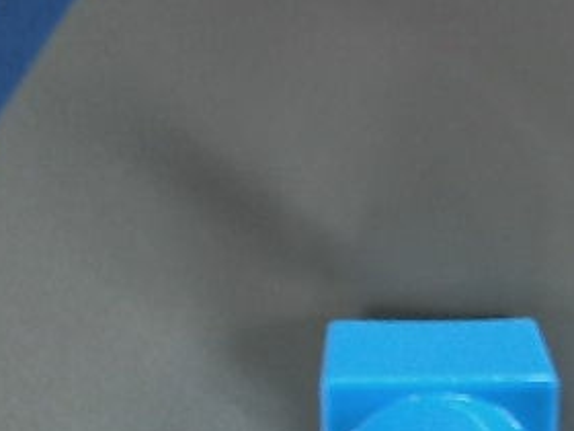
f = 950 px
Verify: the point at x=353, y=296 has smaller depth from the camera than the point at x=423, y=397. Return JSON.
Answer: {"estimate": false}
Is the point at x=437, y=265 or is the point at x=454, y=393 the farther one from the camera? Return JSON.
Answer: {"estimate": "point at x=437, y=265"}
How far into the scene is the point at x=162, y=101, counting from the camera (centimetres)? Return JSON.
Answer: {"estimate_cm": 16.0}
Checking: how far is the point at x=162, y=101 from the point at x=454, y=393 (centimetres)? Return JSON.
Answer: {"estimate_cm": 6.7}
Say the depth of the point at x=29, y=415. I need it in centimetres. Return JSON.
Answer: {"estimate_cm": 18.0}
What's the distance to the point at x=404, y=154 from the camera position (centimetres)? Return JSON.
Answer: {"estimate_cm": 15.9}
